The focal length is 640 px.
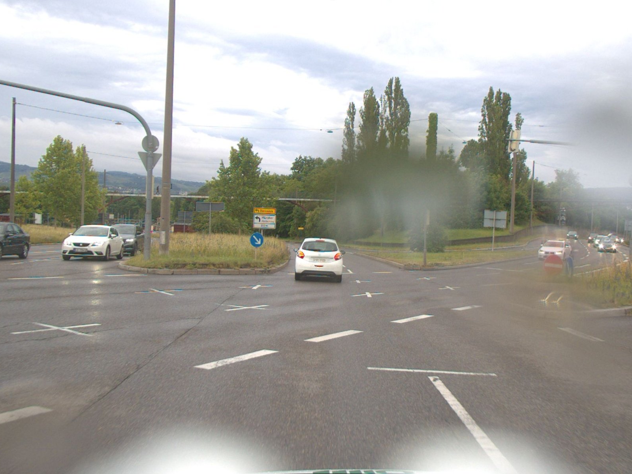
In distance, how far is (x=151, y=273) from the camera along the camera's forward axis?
20780 mm

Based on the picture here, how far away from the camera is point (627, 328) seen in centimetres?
1177

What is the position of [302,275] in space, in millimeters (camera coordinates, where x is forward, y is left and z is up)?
(21881, 460, -1258)

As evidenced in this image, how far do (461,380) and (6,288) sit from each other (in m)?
11.3

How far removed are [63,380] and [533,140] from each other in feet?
87.2

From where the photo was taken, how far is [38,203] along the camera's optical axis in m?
80.7

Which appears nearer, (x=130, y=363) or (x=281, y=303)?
(x=130, y=363)

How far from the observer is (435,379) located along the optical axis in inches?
284

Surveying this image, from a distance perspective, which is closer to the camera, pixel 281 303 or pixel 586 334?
pixel 586 334

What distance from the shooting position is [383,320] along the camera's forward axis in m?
12.2

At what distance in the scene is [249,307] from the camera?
1380 cm

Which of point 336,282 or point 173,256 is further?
point 173,256

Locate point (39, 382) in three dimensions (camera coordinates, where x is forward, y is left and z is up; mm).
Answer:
(6474, 2772, -1389)

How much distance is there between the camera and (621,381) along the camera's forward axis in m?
7.23

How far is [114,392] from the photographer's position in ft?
20.4

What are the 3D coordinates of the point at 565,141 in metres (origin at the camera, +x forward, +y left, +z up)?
(27.81, -10.96, 4.01)

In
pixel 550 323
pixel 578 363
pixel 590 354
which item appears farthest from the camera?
pixel 550 323

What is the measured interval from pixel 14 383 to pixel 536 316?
10.8m

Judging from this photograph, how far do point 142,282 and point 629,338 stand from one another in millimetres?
12381

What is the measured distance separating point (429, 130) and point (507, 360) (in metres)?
49.4

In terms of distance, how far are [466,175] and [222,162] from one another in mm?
31142

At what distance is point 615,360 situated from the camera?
338 inches

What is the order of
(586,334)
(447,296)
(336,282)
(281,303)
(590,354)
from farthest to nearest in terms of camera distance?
(336,282), (447,296), (281,303), (586,334), (590,354)
